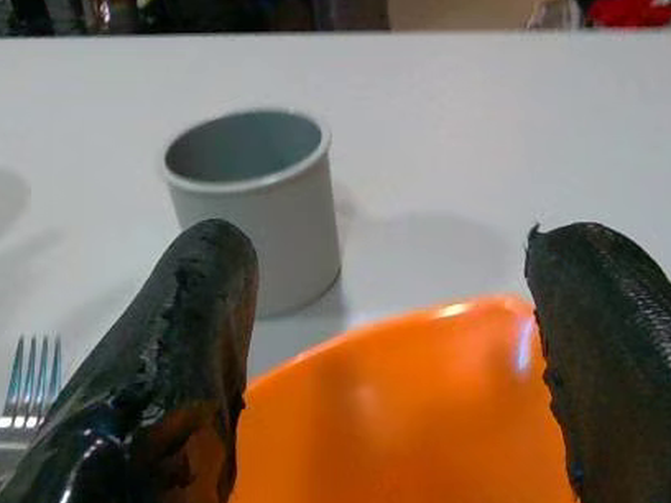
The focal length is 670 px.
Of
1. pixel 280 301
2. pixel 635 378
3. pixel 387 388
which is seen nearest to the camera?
pixel 635 378

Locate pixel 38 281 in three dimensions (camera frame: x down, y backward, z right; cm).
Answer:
(1.7, -37.6, -16.4)

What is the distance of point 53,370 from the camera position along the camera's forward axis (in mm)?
307

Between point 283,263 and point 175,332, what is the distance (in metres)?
0.229

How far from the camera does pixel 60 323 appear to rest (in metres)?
0.346

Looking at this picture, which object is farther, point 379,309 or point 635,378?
point 379,309

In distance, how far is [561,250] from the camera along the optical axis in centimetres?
9.2

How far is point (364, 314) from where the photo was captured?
0.322m

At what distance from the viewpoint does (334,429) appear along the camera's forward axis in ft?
0.691

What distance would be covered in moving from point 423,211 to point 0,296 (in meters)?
0.237

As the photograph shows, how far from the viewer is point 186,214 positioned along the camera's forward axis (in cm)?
28.5

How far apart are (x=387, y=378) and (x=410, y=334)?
0.051ft

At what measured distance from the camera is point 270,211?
0.280m

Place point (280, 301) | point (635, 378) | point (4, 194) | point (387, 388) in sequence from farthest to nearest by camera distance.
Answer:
point (4, 194)
point (280, 301)
point (387, 388)
point (635, 378)

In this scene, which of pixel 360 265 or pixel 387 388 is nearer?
pixel 387 388

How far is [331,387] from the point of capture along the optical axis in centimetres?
21.0

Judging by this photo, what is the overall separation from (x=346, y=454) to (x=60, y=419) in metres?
0.159

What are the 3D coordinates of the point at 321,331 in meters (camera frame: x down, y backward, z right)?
(0.037, -0.316, -0.007)

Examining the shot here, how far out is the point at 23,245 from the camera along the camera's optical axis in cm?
40.7

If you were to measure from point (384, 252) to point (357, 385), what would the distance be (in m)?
0.153

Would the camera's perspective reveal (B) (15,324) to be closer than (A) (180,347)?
No

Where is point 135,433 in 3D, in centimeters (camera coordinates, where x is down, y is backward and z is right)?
(1.6, -6.2, -1.8)

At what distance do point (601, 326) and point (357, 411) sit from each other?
0.147 m
